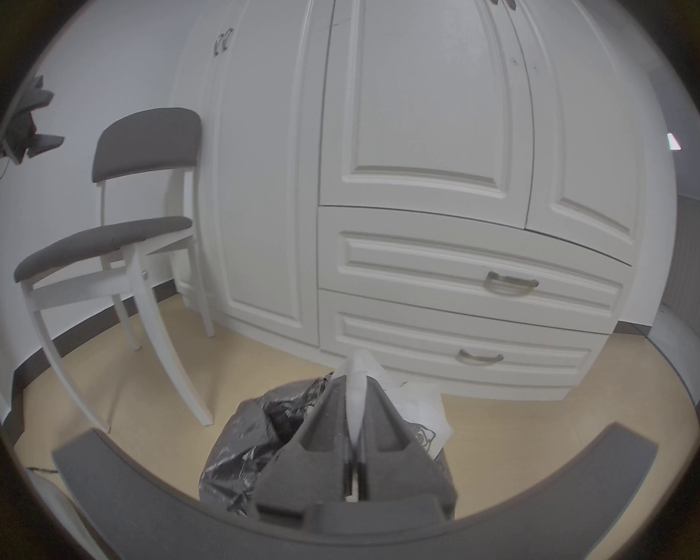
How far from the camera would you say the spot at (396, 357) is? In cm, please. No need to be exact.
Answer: 43 centimetres
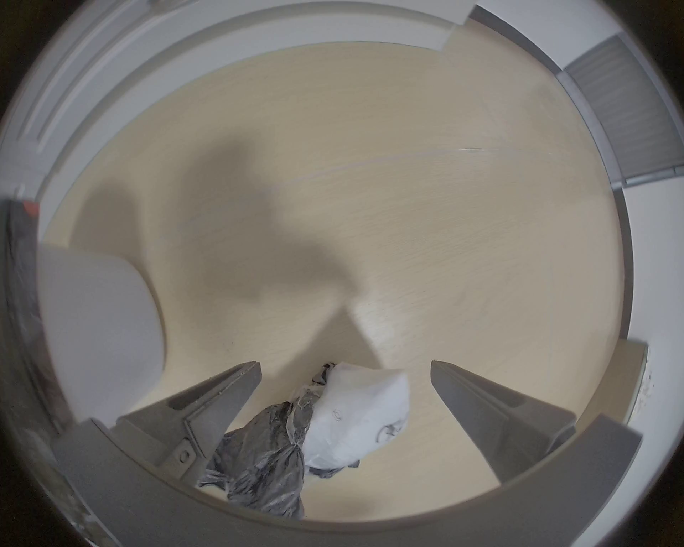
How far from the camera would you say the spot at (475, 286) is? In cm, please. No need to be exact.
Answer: 19 centimetres
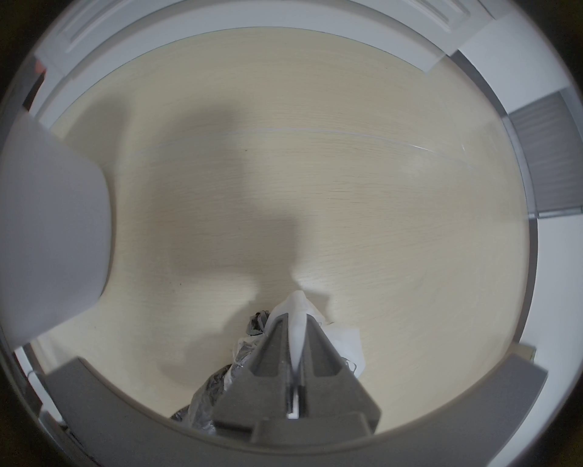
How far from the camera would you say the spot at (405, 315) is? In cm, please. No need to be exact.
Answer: 15 centimetres
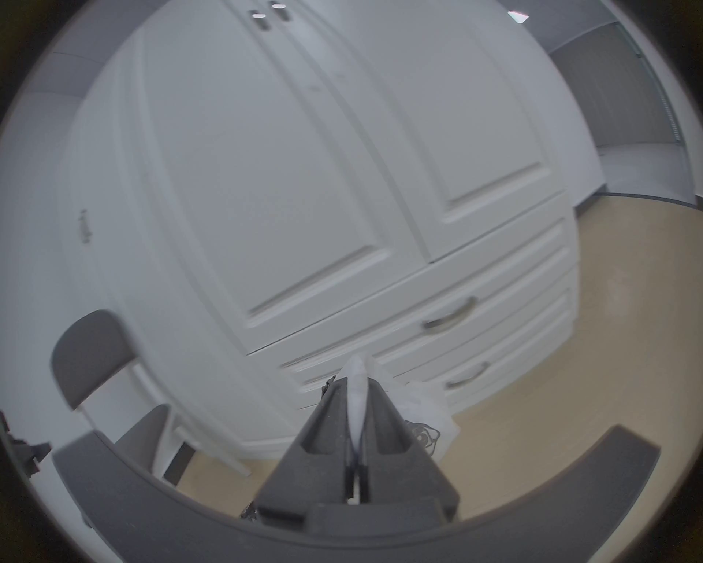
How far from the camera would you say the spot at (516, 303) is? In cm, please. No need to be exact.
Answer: 32 centimetres
